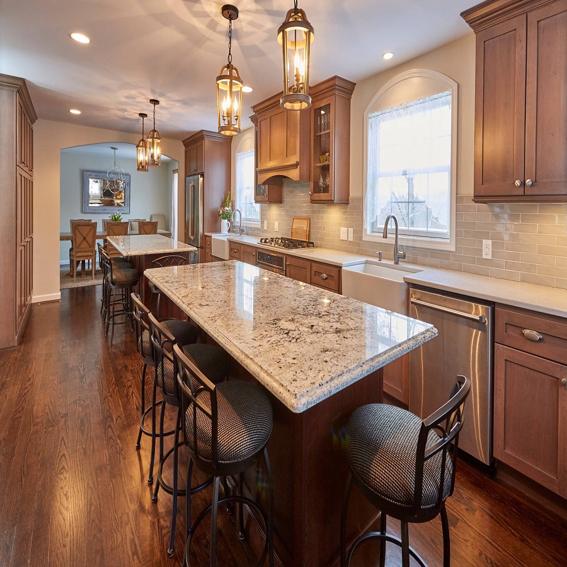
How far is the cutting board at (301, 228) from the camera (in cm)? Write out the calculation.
Opposite edges: (300, 216), (300, 240)
Physical size: about 29.2 cm
Size in the image = 240 - 216 = 24 px
Focal length: about 350 px
Depth = focal length * physical size / size in the image = 350 * 29.2 / 24 = 425.8 cm
